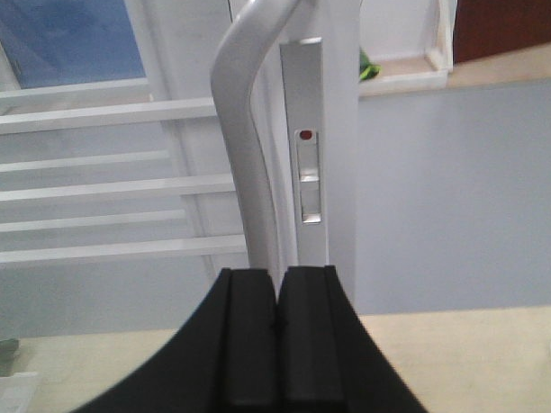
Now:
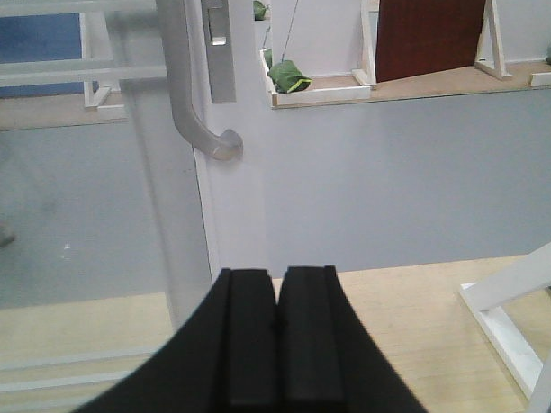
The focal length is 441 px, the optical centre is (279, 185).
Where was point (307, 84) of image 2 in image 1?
[376, 72]
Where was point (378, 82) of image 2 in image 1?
[455, 63]
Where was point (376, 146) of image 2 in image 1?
[453, 147]
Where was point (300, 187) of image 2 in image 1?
[366, 199]
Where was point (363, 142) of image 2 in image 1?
[437, 142]
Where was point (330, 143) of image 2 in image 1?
[400, 143]
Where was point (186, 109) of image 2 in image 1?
hidden
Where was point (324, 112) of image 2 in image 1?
[393, 103]
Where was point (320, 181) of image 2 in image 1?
[388, 192]
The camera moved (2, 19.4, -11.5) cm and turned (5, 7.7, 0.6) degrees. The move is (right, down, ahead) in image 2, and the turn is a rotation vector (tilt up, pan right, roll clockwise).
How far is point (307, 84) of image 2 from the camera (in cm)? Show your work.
In image 1: (376, 72)
Lens distortion: small
Without the rotation = (376, 72) rotated by (-5, -7.7, -0.6) degrees = (313, 113)
Disparity in y = 113 - 84 = 29 px
Pixels from centre = 113 - 185 = -72 px
Depth = (focal length · move down - pixels from centre · move ahead) / disparity = (441 · 19.4 - (-72) · (-11.5)) / 29 = (8555.4 - 828) / 29 = 7727.4 / 29 = 266.5 cm
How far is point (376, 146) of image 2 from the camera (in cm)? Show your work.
In image 1: (453, 147)
Lens distortion: small
Without the rotation = (453, 147) rotated by (-5, -7.7, -0.6) degrees = (387, 185)
Disparity in y = 185 - 146 = 39 px
Pixels from centre = 185 - 185 = 0 px
Depth = (focal length · move down - pixels from centre · move ahead) / disparity = (441 · 19.4 - 0 · (-11.5)) / 39 = (8555.4 - 0) / 39 = 8555.4 / 39 = 219.4 cm
